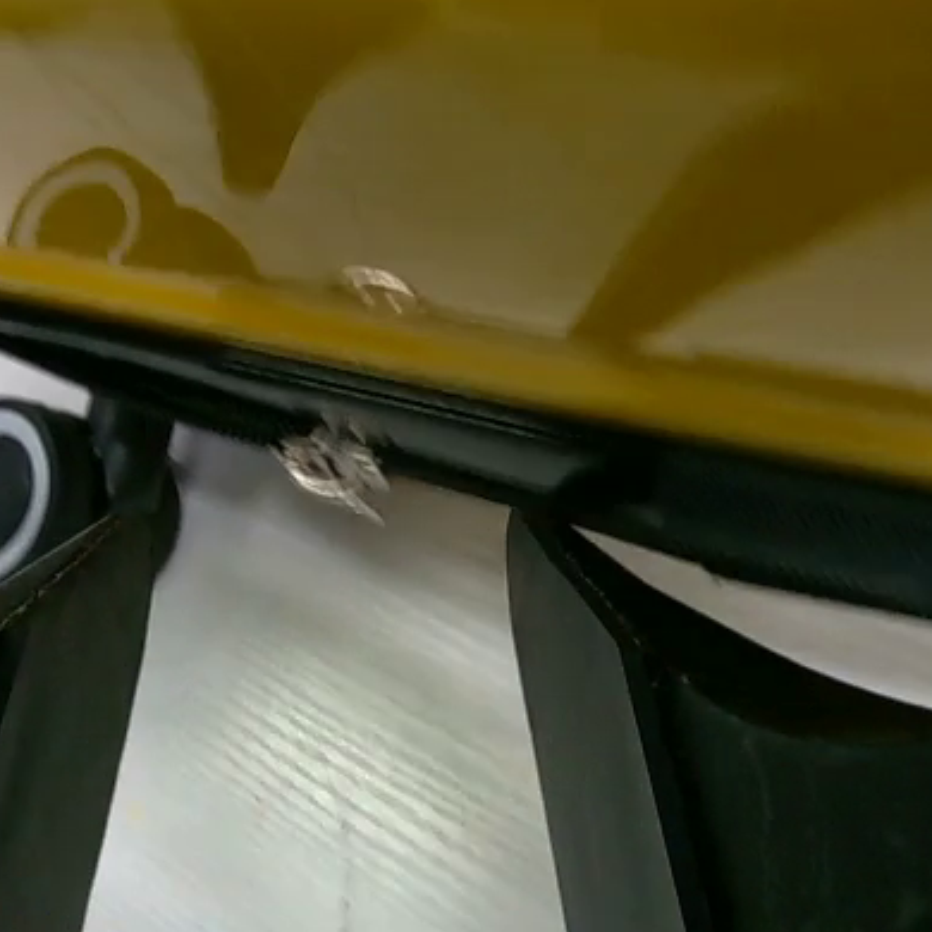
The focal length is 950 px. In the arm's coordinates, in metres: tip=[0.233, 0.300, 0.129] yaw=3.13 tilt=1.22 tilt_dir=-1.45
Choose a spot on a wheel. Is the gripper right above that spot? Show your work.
Wheel: at (8, 488)
Where the gripper would land: (484, 598)
Offset right in the picture ≈ -0.126 m
Offset up in the picture ≈ 0.033 m
Picture right, in the arm's axes = (cos(yaw), sin(yaw)) = (cos(3.13), sin(3.13)) = (-1.000, 0.012)
Picture up, in the arm's axes = (-sin(yaw), cos(yaw)) = (-0.012, -1.000)
Move = offset right · picture right + offset up · picture up = -0.126 · (-1.000, 0.012) + 0.033 · (-0.012, -1.000) = (0.126, -0.035) m
New position = tip + move = (0.233, 0.300) + (0.126, -0.035) = (0.359, 0.265) m
Length of the move = √(0.126² + (-0.035)²) = 0.131 m
Lined up (within 0.02 m)? 0.131 ≥ 0.02, so no
